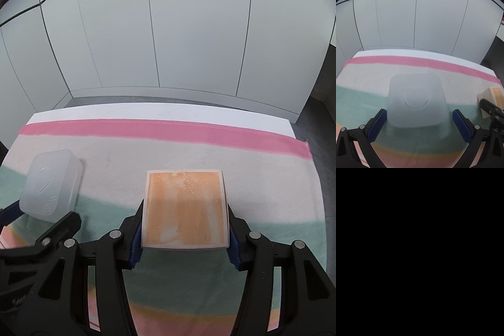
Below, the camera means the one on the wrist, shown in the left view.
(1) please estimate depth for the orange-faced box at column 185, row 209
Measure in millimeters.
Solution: Around 89 millimeters.
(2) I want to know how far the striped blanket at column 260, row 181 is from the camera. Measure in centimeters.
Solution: It's about 13.6 centimeters away.
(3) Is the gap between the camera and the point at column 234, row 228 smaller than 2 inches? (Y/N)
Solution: N
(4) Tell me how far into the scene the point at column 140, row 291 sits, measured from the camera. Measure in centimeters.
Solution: Roughly 9.9 centimeters.
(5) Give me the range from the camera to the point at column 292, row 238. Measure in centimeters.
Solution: I'd estimate 10.1 centimeters.
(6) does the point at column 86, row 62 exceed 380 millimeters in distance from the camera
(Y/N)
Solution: Y
